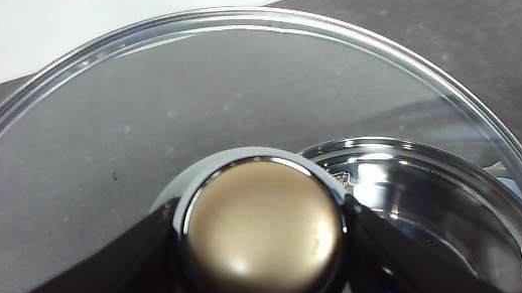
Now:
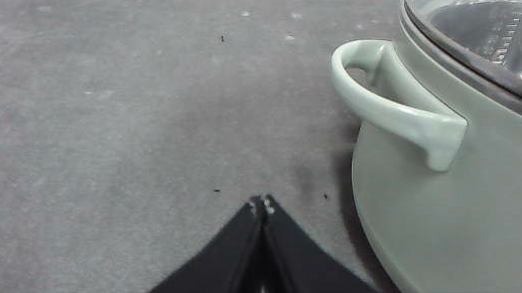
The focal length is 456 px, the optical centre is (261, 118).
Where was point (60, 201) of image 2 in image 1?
out of view
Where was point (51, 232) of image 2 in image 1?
out of view
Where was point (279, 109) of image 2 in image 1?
hidden
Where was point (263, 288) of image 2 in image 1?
on the gripper
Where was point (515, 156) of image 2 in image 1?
out of view
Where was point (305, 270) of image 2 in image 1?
on the gripper
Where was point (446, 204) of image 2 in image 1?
out of view
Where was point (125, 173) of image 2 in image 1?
out of view
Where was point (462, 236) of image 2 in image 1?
out of view
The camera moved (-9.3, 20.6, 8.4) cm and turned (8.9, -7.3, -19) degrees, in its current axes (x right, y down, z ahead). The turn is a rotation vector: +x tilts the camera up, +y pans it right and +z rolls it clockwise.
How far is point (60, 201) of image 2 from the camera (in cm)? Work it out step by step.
Same point in image 1: out of view, so can't triangulate
Depth by eye ≈ 28.5 cm
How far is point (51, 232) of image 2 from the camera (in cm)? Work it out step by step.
Same point in image 1: out of view, so can't triangulate
Depth by eye ≈ 26.5 cm
